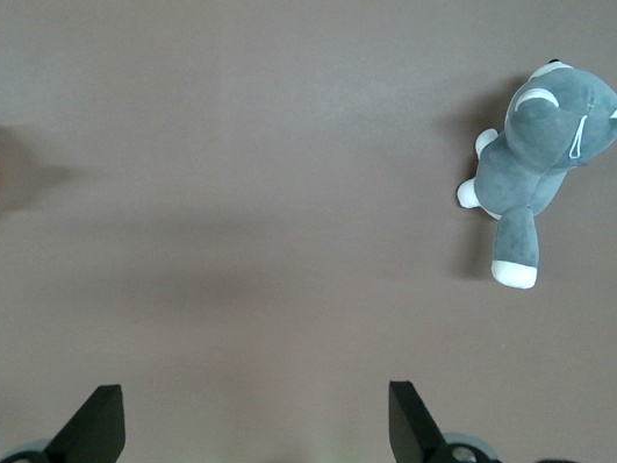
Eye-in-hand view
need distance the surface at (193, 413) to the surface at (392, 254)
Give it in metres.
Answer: 0.394 metres or so.
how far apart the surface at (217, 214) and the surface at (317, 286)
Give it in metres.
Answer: ~0.179 metres
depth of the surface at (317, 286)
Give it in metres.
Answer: The surface at (317, 286) sits about 0.665 metres away.
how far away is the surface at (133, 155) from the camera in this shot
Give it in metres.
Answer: The surface at (133, 155) sits about 0.616 metres away.
